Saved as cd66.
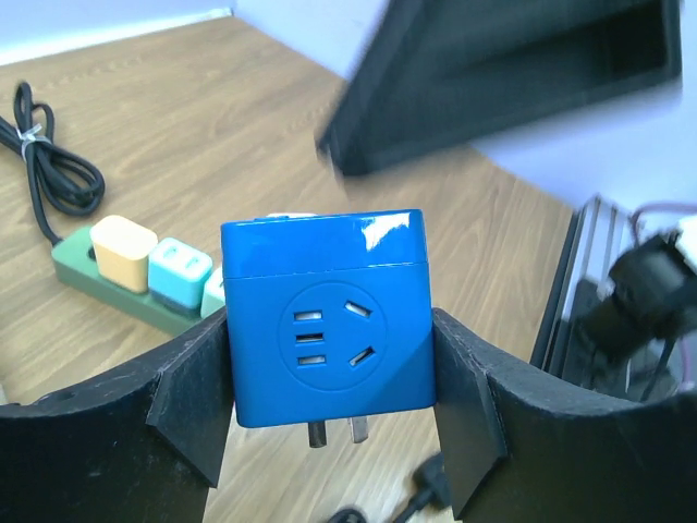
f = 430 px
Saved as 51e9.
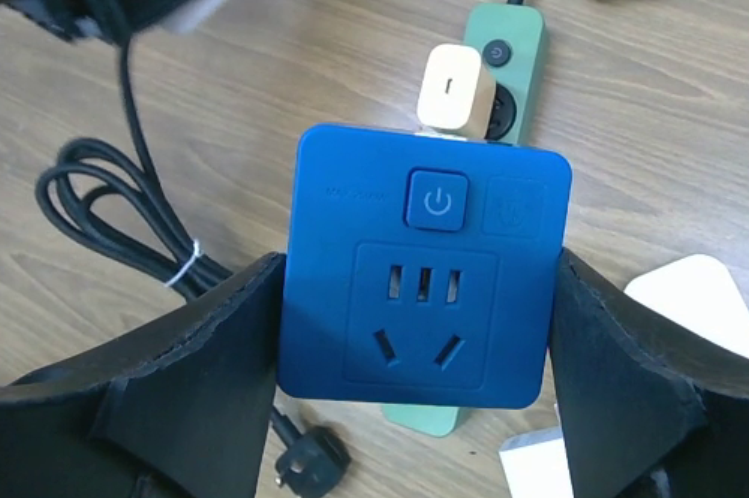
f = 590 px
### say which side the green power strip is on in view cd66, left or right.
left

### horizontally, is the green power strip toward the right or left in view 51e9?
right

